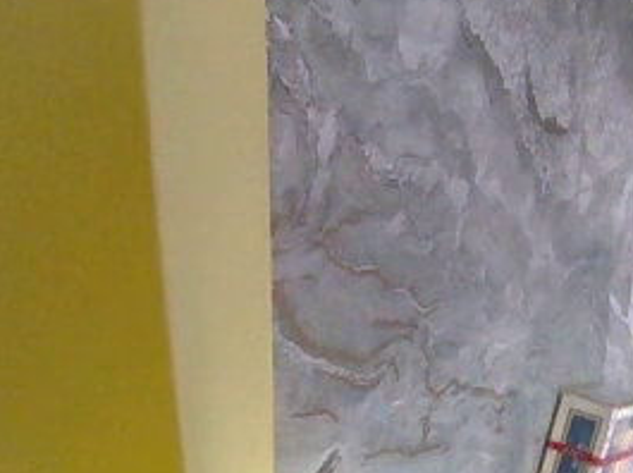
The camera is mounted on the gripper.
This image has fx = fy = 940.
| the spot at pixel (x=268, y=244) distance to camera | 15.6 cm |
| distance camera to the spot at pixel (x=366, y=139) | 17.6 cm |
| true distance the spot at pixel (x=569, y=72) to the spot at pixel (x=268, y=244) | 13.5 cm |
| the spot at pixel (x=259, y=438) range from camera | 16.5 cm |
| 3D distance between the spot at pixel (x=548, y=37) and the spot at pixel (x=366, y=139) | 8.5 cm |
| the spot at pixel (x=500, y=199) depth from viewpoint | 23.9 cm |
